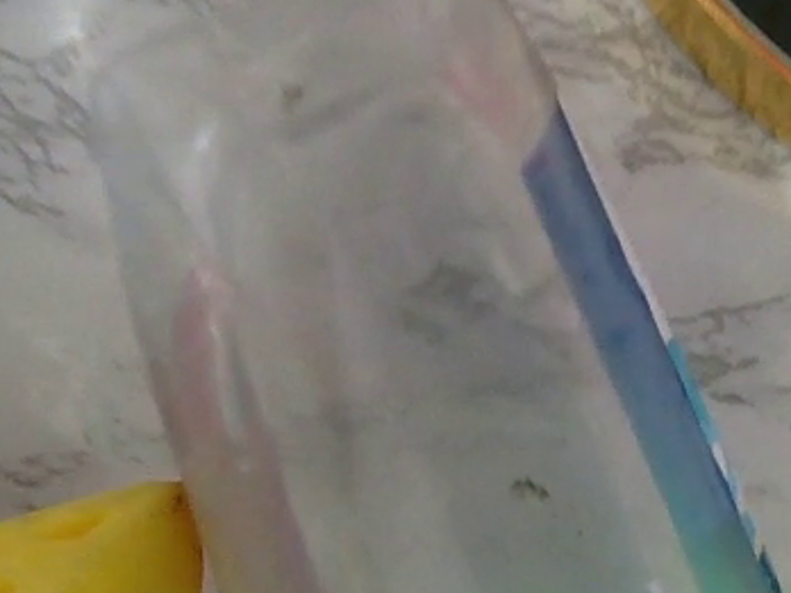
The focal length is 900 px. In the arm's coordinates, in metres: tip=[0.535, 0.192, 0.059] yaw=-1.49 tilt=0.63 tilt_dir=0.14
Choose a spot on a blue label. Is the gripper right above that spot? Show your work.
Blue label: pixel (623, 323)
Spot straight below the gripper: (523, 485)
Error right in the picture ≈ 0.015 m
Error up in the picture ≈ 0.024 m
Picture right, in the arm's axes = (cos(yaw), sin(yaw)) = (cos(-1.49), sin(-1.49)) = (0.081, -0.997)
Picture up, in the arm's axes = (-sin(yaw), cos(yaw)) = (0.997, 0.081)
Move = error right × picture right + error up × picture up = 0.015 × (0.081, -0.997) + 0.024 × (0.997, 0.081) = (0.025, -0.013) m
Target = tip + move = (0.535, 0.192) + (0.025, -0.013) = (0.560, 0.179) m
Distance to move = √(0.025² + (-0.013)²) = 0.028 m
Lined up (within 0.02 m)? 0.028 ≥ 0.02, so no
